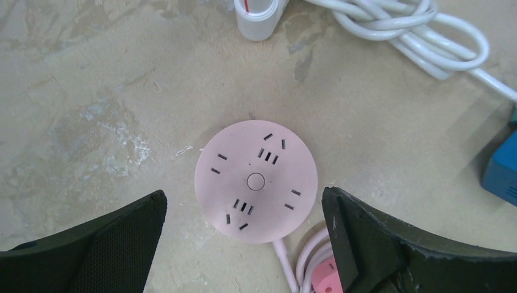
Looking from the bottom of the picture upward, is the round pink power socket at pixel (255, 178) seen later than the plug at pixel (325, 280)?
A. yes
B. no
A

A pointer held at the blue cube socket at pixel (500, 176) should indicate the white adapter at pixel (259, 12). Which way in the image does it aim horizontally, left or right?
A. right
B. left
B

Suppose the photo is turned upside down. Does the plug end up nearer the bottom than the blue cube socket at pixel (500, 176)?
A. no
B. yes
A

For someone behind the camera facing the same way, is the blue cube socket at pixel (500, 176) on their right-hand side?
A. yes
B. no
A

